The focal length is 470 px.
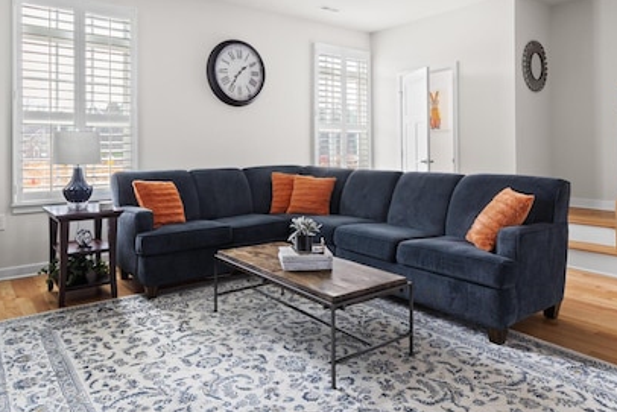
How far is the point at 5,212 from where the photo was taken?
383 centimetres

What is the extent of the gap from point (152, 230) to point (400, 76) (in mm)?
3887

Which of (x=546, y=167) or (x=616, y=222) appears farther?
(x=546, y=167)

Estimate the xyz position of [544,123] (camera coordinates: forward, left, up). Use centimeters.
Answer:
(561, -278, 99)

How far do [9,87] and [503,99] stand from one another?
16.1ft

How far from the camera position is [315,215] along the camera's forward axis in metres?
4.47

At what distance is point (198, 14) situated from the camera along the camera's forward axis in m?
4.80

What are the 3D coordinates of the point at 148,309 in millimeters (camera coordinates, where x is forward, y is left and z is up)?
(3264, 1114, -703)

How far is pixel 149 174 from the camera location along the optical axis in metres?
4.06

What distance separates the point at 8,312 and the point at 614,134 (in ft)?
20.4

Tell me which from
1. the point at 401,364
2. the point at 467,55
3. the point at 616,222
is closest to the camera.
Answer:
the point at 401,364

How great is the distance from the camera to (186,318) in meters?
3.10

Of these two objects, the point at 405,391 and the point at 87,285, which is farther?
the point at 87,285

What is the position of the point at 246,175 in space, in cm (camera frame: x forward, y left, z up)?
(474, 63, 32)

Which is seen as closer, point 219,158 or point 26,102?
point 26,102

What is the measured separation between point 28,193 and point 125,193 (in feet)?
2.88

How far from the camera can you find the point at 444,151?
5807 mm

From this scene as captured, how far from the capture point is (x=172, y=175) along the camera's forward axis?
419 cm

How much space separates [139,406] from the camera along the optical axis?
2097 mm

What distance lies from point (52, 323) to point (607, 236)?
15.4ft

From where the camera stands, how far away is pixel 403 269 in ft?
10.8

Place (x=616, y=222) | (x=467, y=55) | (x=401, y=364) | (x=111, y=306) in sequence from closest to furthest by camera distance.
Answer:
1. (x=401, y=364)
2. (x=111, y=306)
3. (x=616, y=222)
4. (x=467, y=55)

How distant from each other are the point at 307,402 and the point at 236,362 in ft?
1.67
